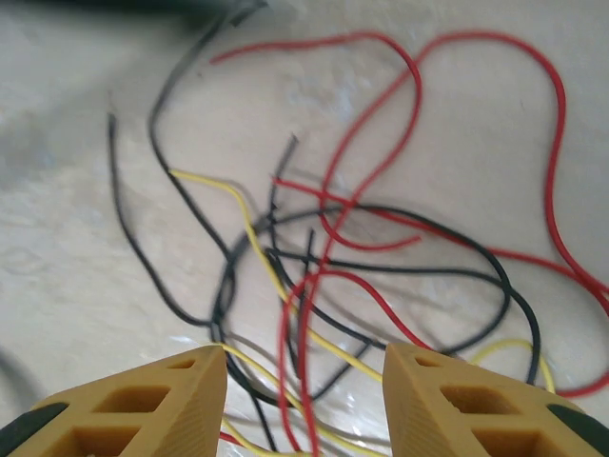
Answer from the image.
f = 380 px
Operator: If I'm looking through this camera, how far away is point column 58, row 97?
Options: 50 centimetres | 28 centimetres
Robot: 28 centimetres
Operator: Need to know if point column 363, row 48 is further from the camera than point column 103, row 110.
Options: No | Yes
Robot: No
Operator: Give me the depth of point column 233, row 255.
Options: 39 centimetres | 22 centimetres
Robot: 22 centimetres
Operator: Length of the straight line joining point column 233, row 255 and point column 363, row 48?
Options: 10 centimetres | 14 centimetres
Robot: 14 centimetres
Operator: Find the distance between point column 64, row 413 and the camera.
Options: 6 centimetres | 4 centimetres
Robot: 6 centimetres
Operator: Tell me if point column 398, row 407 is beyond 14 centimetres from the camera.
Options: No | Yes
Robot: No
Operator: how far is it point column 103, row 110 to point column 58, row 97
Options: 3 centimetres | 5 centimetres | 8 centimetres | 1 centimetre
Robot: 5 centimetres
